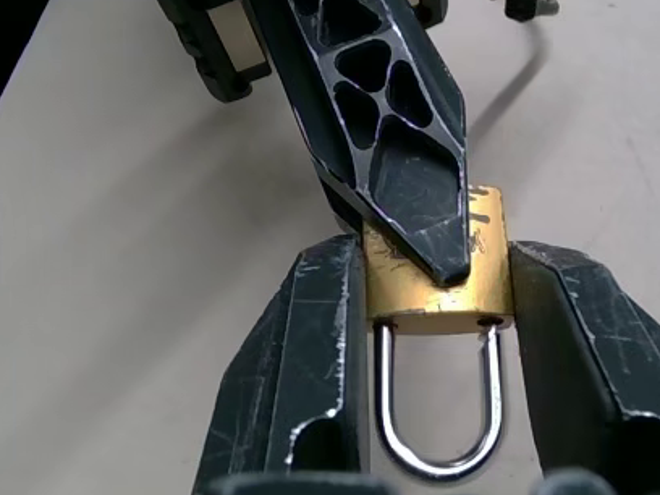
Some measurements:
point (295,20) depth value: 10.6 cm
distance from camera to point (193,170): 20.3 cm
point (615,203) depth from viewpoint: 20.0 cm
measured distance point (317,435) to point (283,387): 0.6 cm
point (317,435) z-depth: 6.2 cm
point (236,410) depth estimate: 6.5 cm
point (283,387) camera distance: 6.5 cm
